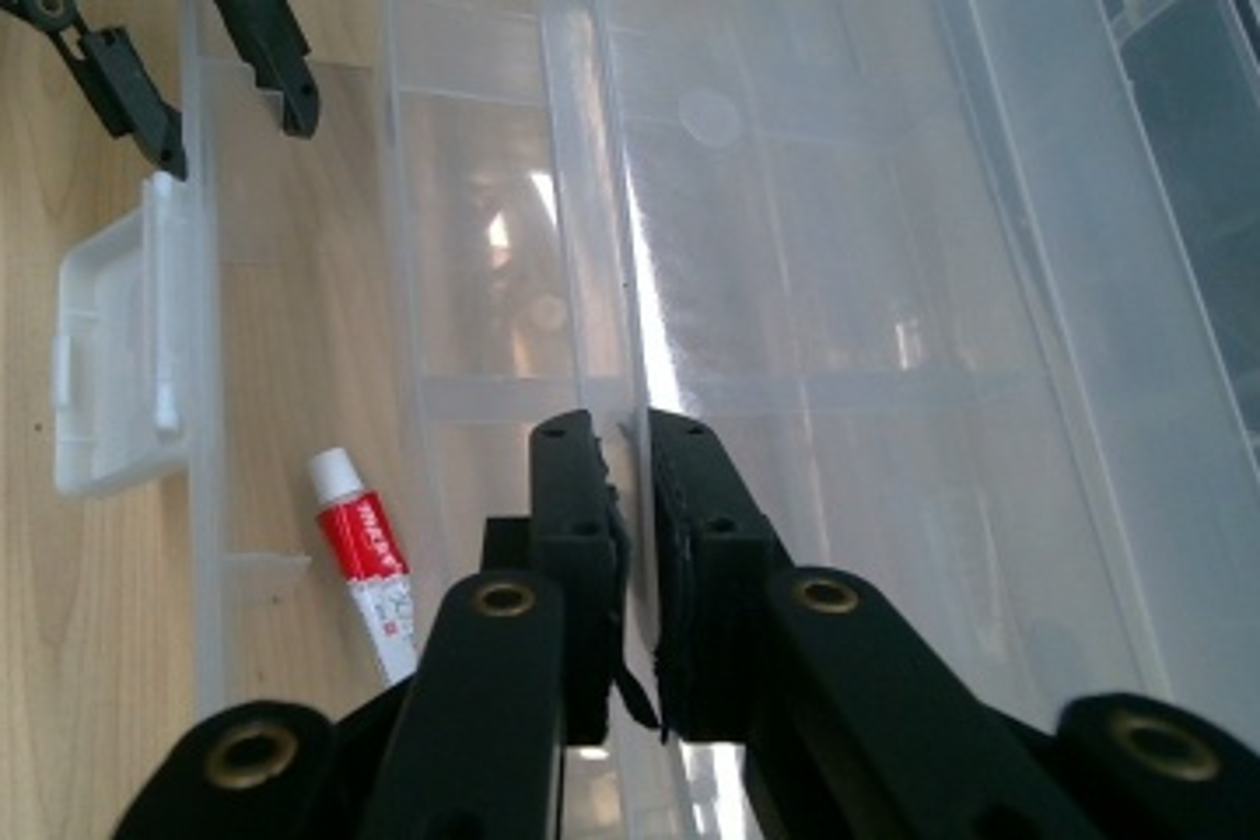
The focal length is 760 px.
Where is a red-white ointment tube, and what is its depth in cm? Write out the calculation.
Pixel: (355, 523)
Endpoints: (345, 573), (400, 550)
Size in the image = √((400 - 345)² + (573 - 550)²) = 60 px
Physical size ≈ 1.8 cm
Distance = focal length · physical size / size in the image = 760 · 1.8 / 60 = 22.8 cm
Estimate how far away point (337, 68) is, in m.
0.314
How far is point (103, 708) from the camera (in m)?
0.224
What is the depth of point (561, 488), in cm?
8.9
